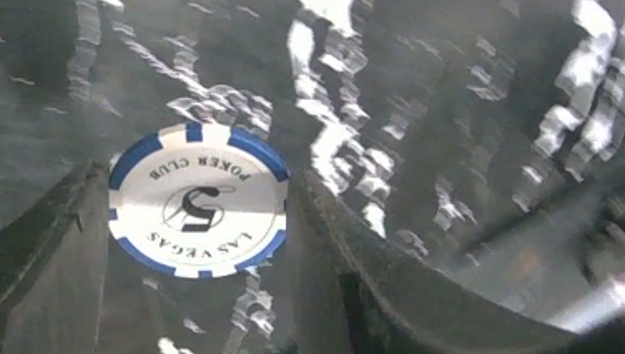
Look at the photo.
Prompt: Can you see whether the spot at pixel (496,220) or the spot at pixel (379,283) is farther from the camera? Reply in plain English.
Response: The farther one is the spot at pixel (496,220).

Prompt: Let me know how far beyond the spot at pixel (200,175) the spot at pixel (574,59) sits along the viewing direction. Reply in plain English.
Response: by 184 mm

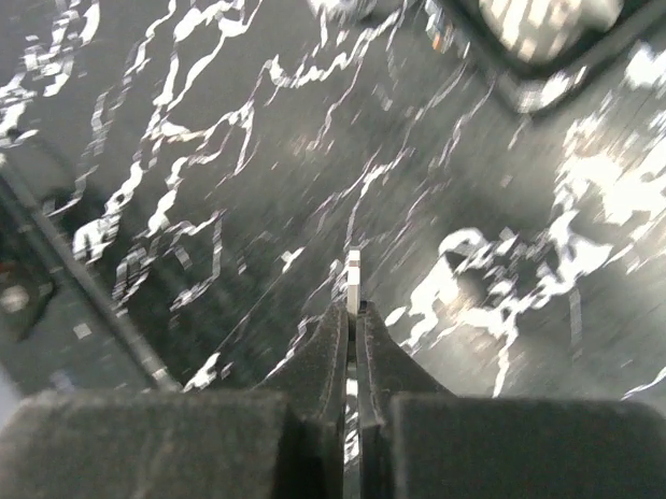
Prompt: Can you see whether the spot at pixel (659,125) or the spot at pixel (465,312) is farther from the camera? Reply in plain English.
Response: The farther one is the spot at pixel (465,312).

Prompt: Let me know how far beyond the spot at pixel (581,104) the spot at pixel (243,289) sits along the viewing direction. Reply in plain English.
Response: by 91 mm

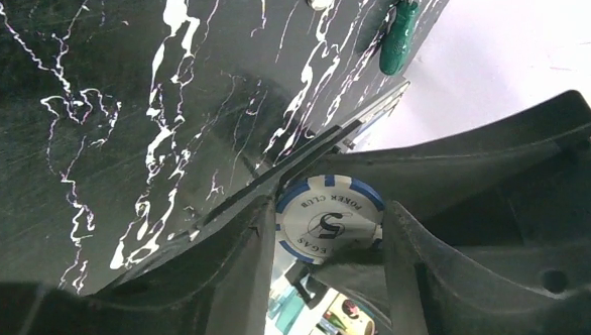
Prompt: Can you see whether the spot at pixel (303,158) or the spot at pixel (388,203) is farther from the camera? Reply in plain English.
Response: The farther one is the spot at pixel (303,158).

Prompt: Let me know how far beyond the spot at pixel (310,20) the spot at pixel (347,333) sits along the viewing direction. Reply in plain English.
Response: by 2664 mm

